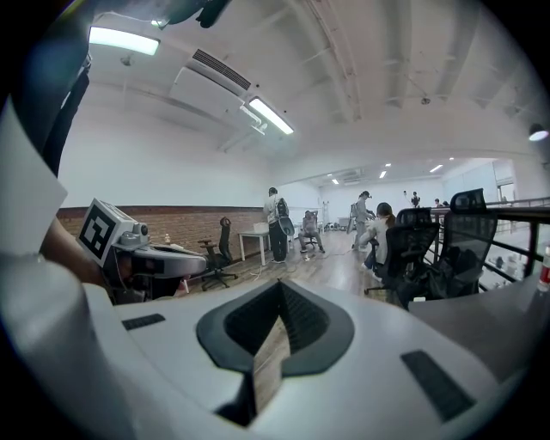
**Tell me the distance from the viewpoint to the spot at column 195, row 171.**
~236.1 centimetres

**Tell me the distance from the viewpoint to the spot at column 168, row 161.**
~189.6 centimetres

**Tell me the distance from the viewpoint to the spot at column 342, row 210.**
~636.3 centimetres

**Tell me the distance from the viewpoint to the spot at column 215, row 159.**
~274.4 centimetres

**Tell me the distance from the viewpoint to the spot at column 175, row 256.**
~14.1 centimetres

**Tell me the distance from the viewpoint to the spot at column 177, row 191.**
~207.2 centimetres

